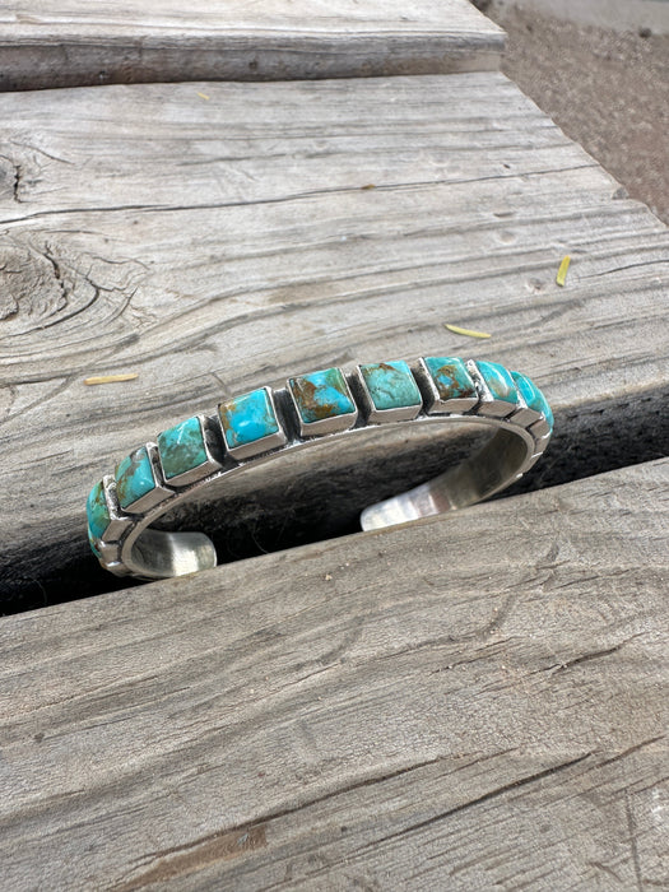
Q1. Find the distance between the row of turquoise stones and the camera. Use m. Return JSON.
A1. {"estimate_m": 0.122}

Q2. Would you say the yellow straw piece located at column 110, row 379 or the turquoise stone located at column 97, row 515 is farther from the camera? Return JSON.
A2. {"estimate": "yellow straw piece"}

Q3. Next: depth of the surface at column 235, row 514 minus depth of the sterling silver cuff located at column 309, row 426. Use m. Return JSON.
A3. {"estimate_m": 0.027}

Q4. The surface at column 128, row 86 or the silver bezel setting located at column 260, row 442, which one's closer? Return JSON.
A4. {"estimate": "silver bezel setting located at column 260, row 442"}

Q5. Distance of the surface at column 275, row 40 from the lens in m? Return JSON.
A5. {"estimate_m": 0.192}

Q6. Looking at this photo, what's the depth of the surface at column 637, row 765 in m? Return JSON.
A6. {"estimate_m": 0.120}

